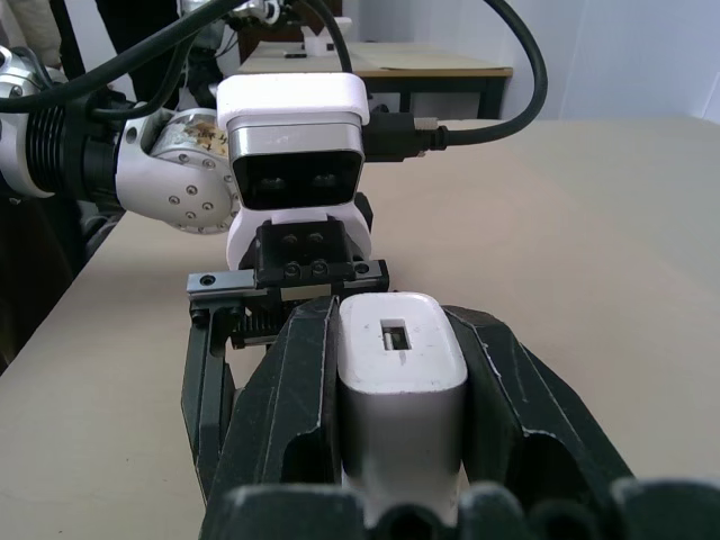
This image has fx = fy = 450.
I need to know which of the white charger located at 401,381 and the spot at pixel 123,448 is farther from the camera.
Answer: The farther one is the spot at pixel 123,448.
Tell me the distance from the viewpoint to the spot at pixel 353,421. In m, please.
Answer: Around 0.072 metres.
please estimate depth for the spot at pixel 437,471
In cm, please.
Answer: Approximately 7.7 centimetres.
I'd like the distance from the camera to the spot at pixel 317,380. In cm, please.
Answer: It's roughly 6.5 centimetres from the lens.
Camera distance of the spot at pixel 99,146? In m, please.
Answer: That's 0.213 metres.
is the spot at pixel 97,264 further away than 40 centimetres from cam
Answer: no
